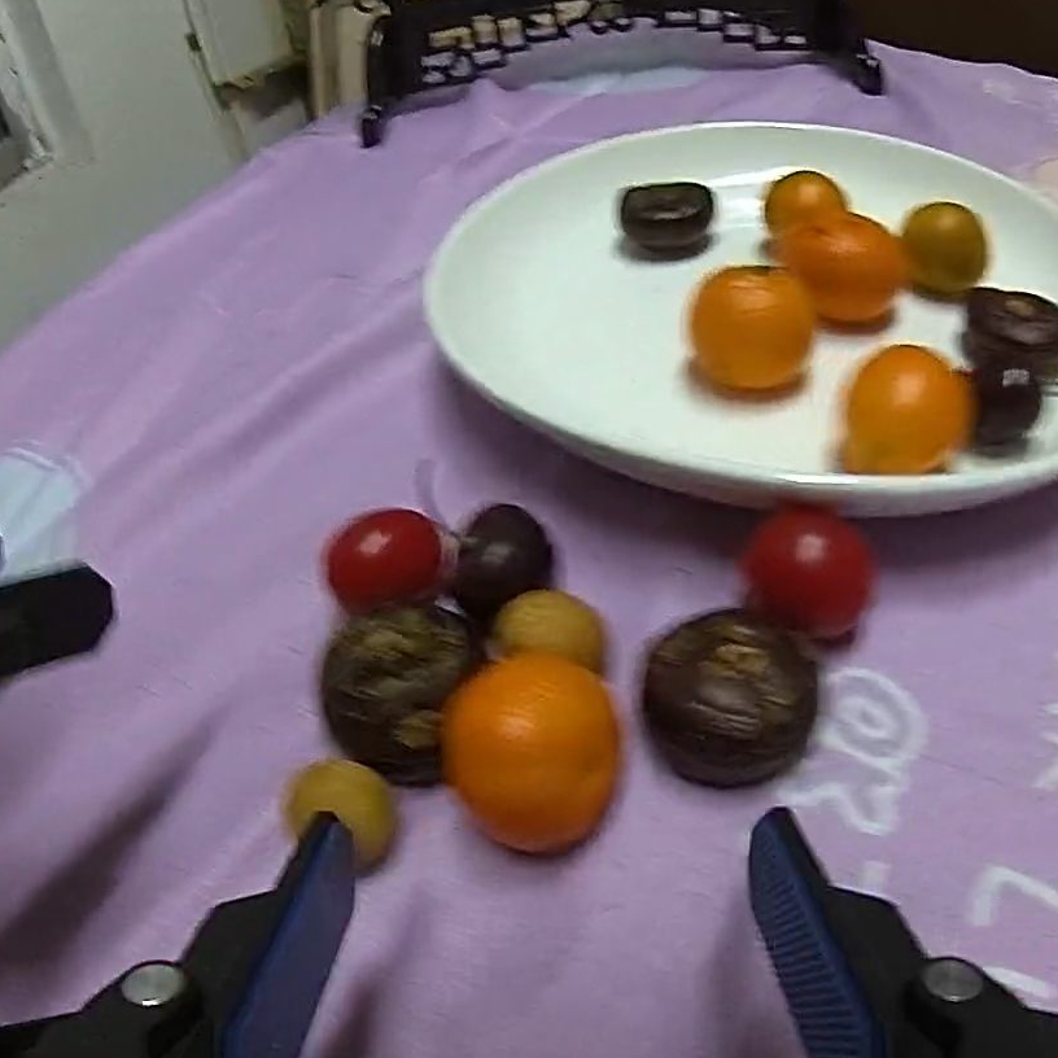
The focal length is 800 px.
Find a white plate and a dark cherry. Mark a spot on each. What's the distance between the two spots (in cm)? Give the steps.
White plate: at (542, 313), depth: about 27.8 cm
Dark cherry: at (506, 552), depth: about 18.7 cm
Difference across the image: about 9.8 cm
Depth difference = 27.8 - 18.7 = 9.1 cm
Total distance = sqrt(difference across the image^2 + depth difference^2) = sqrt(9.8^2 + 9.1^2) = 13.4 cm
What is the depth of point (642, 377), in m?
0.25
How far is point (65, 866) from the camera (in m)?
0.17
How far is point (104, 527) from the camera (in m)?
0.25
